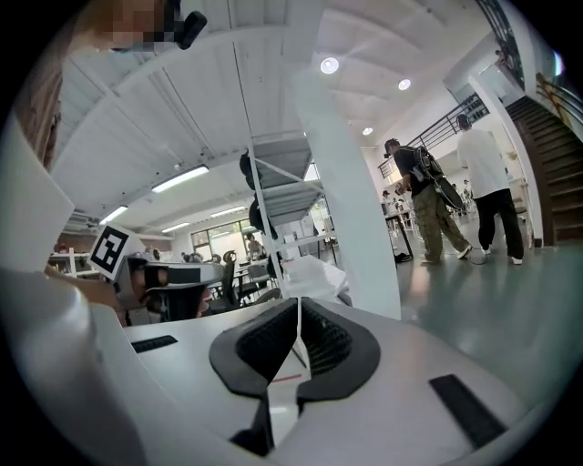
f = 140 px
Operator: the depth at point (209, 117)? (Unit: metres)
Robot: About 1.293m.
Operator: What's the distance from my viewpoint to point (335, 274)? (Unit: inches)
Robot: Roughly 49.3in.
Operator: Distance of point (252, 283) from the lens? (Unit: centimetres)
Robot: I'd estimate 219.6cm.
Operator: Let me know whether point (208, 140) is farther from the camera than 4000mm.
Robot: no
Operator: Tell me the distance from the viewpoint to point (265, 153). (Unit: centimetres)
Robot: Looks like 106.6cm.
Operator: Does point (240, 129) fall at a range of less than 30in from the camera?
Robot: no
